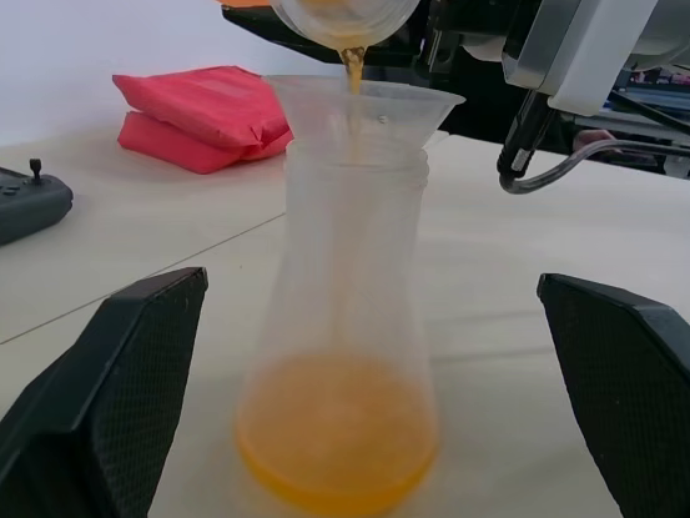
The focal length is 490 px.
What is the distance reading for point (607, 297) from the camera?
80 mm

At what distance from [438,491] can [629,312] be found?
15.6cm

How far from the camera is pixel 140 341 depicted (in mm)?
68

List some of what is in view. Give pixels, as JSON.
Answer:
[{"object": "clear plastic funnel", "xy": [362, 102]}, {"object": "small transparent bottle", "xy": [342, 328]}]

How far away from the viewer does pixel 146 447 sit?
69 millimetres

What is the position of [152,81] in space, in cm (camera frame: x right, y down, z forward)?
(-24.2, -22.3, 61.2)

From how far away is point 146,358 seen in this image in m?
0.069

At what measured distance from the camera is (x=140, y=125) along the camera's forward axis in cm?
61.8

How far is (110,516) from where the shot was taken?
0.062 metres

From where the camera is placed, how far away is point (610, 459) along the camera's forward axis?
0.250ft

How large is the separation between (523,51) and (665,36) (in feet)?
0.221

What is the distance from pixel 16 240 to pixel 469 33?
1.223ft

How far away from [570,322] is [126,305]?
0.076 metres

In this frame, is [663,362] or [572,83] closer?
[663,362]

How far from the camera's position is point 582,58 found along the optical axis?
0.135m

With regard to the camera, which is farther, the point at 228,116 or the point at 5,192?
the point at 228,116

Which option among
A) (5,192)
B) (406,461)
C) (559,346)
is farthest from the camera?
(5,192)

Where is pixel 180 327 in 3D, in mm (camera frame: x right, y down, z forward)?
(-28, 12, 84)
